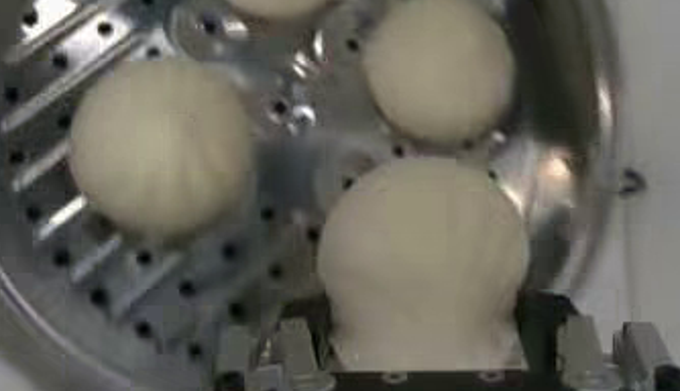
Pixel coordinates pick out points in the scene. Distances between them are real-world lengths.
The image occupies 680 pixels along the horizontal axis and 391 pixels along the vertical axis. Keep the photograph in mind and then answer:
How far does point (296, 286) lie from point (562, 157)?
141mm

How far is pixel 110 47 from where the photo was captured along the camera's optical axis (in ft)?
1.047

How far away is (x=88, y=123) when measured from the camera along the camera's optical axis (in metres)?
0.277

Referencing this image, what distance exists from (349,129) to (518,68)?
9.3cm

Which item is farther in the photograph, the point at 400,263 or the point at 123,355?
the point at 123,355

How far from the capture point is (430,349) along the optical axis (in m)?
0.228

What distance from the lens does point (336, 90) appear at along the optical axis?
1.117ft

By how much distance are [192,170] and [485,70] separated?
0.468 feet

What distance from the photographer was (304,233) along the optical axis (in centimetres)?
32.8

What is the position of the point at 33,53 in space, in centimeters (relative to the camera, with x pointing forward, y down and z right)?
(31.1, -6.4, -13.7)

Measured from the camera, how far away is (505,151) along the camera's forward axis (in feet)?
1.098

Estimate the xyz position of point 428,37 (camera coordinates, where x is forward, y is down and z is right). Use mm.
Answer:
(313, -75, 43)

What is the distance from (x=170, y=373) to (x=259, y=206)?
0.083 meters

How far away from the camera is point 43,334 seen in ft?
0.891

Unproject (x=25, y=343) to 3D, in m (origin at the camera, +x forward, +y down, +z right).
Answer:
(0.242, 0.050, -0.107)

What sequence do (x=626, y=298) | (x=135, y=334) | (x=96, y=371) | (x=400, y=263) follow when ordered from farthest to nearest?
(x=626, y=298)
(x=135, y=334)
(x=96, y=371)
(x=400, y=263)

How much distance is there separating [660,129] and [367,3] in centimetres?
33.1

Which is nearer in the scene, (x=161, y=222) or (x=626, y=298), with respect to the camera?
(x=161, y=222)

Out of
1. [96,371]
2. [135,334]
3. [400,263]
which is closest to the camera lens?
[400,263]

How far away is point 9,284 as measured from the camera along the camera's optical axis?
28.2cm

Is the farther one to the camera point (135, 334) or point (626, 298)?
point (626, 298)

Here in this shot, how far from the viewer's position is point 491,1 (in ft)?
1.145

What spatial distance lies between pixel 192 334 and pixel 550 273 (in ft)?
0.532
